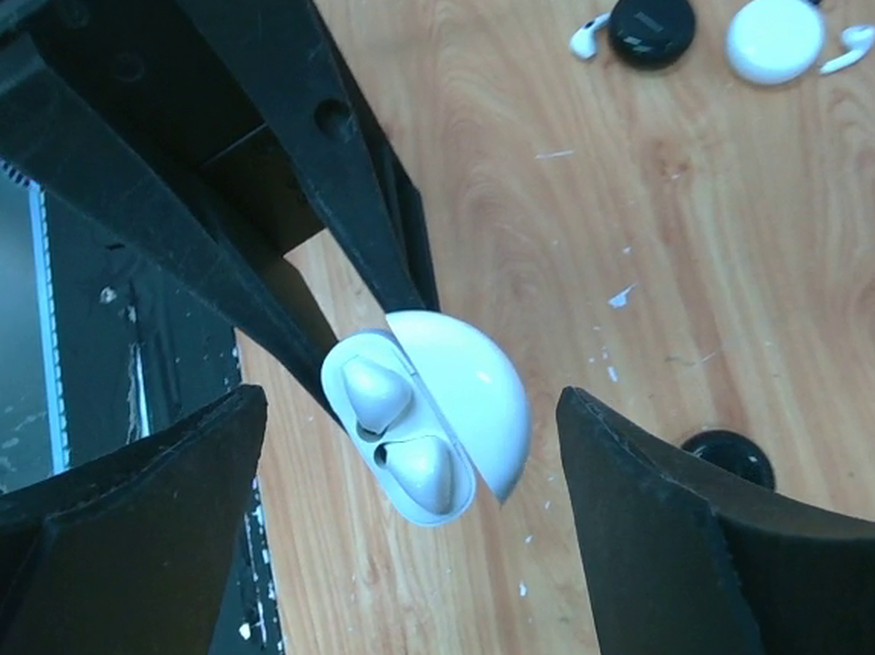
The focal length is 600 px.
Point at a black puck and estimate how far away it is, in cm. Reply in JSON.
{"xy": [651, 22], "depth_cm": 33.3}
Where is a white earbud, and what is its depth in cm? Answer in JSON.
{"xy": [858, 38], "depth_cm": 32.5}
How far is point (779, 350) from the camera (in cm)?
31.4
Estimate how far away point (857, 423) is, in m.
0.303
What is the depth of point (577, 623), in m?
0.308
